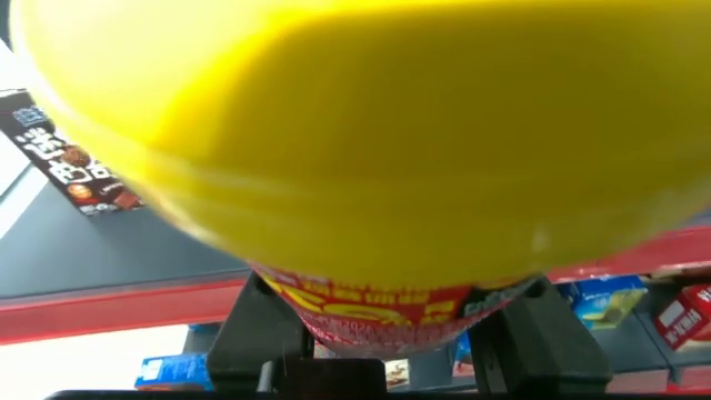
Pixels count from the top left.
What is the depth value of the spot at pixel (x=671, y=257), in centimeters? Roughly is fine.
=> 31 cm
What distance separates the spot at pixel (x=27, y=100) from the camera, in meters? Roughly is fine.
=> 0.32 m
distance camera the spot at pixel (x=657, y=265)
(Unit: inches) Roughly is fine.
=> 12 in
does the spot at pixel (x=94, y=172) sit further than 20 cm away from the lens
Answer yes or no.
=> yes
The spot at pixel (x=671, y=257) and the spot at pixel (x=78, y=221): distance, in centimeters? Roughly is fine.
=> 57 cm
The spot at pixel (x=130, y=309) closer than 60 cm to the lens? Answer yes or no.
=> yes
